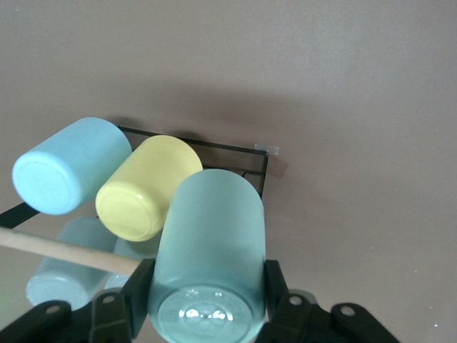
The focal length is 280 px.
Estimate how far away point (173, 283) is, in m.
0.120
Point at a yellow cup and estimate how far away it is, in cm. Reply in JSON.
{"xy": [132, 203], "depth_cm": 21.2}
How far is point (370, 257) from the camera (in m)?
0.376
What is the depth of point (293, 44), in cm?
30.0
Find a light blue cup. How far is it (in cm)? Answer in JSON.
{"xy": [207, 292], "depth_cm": 11.9}
